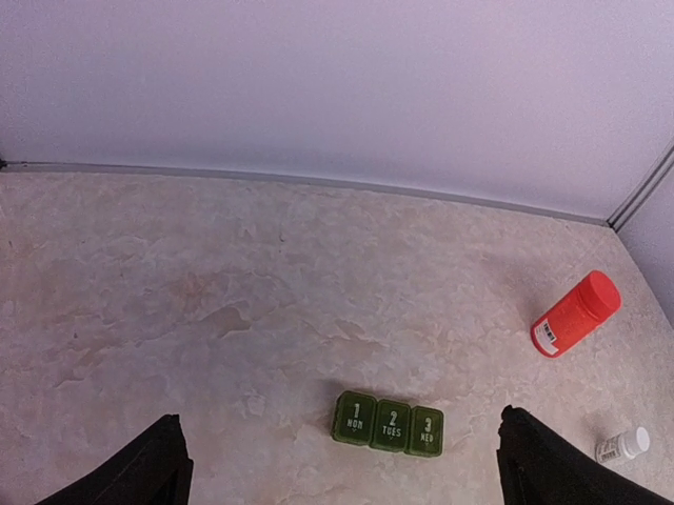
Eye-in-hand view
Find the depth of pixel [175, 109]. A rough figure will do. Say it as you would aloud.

fifteen inches

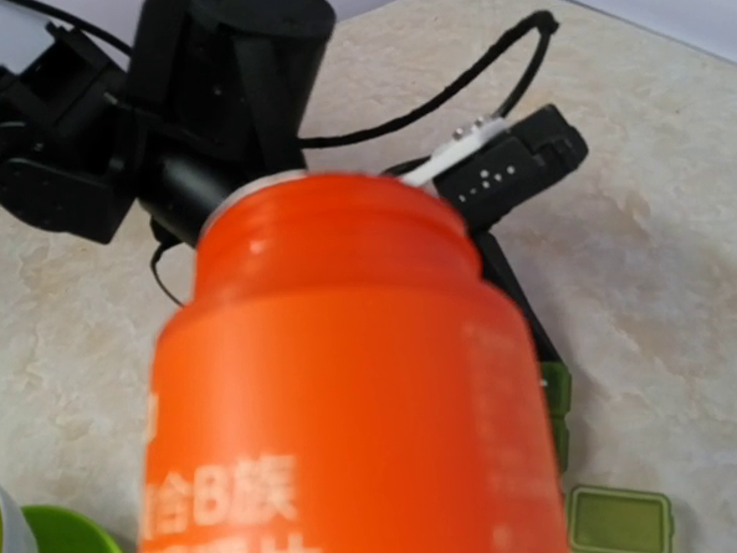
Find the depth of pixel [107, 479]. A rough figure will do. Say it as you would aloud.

twelve inches

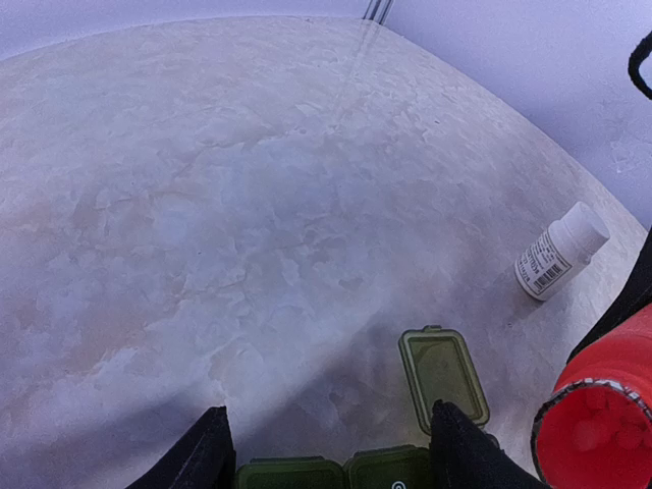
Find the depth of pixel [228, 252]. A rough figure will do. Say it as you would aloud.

six inches

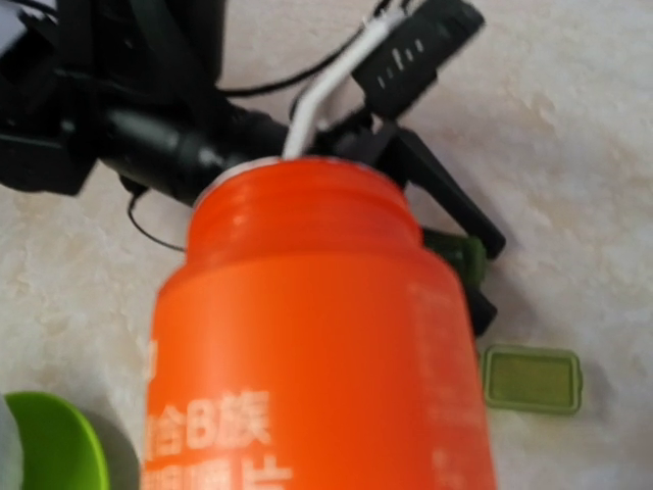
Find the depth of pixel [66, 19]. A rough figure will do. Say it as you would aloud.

eight inches

